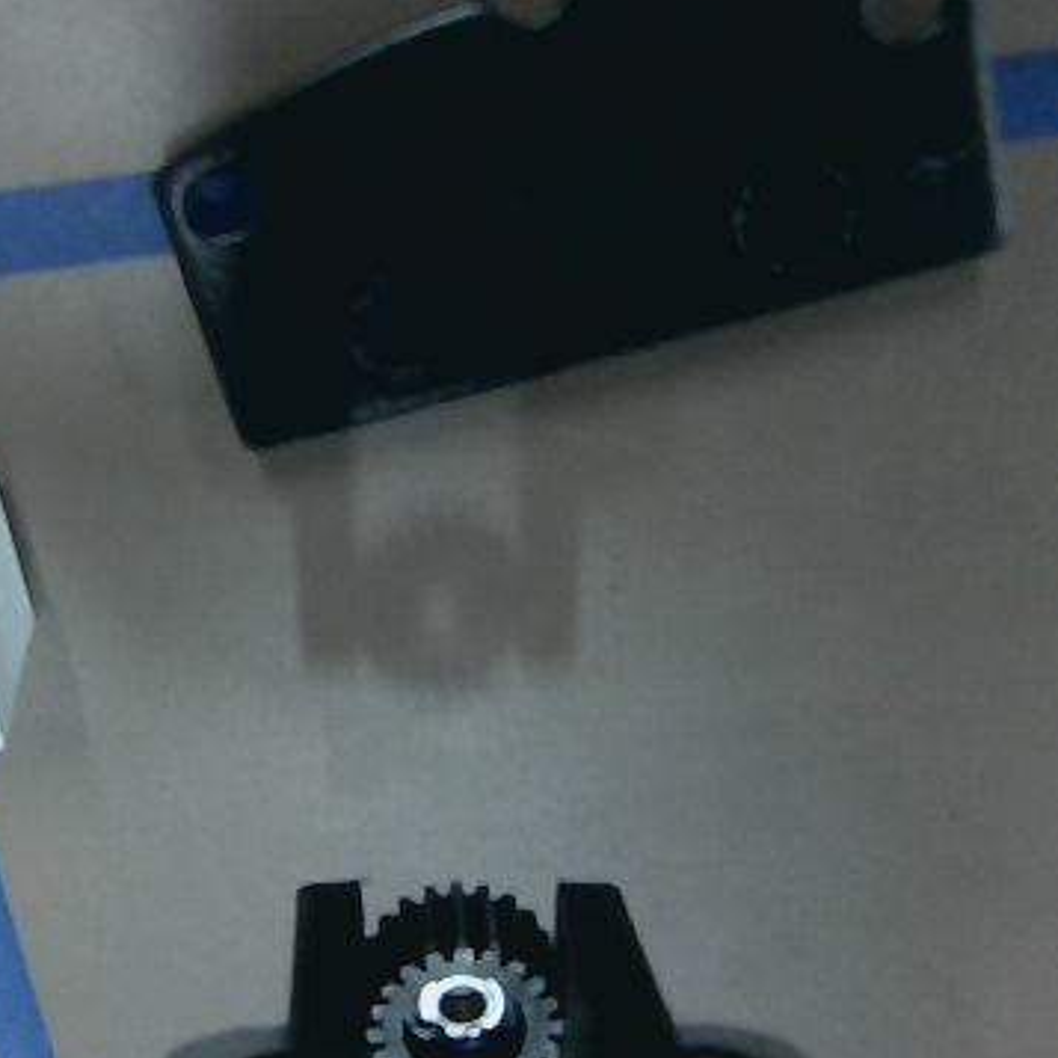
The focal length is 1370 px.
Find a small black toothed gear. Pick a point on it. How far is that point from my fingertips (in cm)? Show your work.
Where the fingertips would meet: pixel (458, 969), depth ≈ 16.0 cm
Small black toothed gear: pixel (466, 1017), depth ≈ 13.6 cm
Ahead = object depth − fingertip depth = 13.6 − 16.0 = -2.4 cm
Right of the fingertips ≈ -0.1 cm
Down from the fingertips ≈ -0.4 cm
Straight-line distance = √(ahead² + right² + down²) = √((-2.4)² + (-0.1)² + (-0.4)²) = 2.4 cm
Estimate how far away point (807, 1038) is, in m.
0.21
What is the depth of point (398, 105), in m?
0.14
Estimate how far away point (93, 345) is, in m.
0.17
